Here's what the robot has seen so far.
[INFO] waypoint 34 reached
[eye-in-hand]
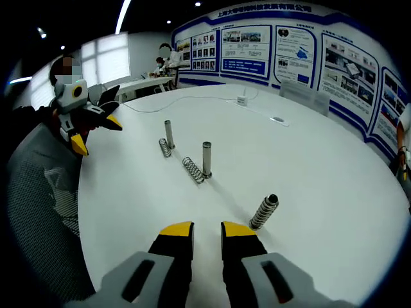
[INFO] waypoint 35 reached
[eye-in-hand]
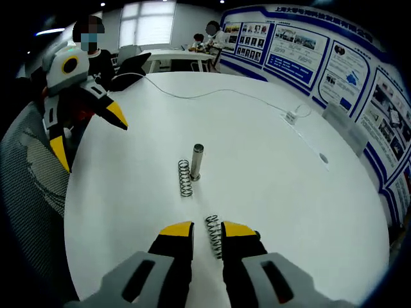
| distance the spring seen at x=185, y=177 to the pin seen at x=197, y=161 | 3.9 centimeters |
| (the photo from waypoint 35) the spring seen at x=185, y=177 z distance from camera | 18.4 centimeters |
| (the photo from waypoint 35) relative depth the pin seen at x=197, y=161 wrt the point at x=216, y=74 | -48.0 centimeters |
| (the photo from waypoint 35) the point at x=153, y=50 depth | 200.7 centimeters |
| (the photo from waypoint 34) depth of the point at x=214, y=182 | 20.2 centimeters |
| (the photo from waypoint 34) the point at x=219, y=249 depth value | 12.4 centimeters |
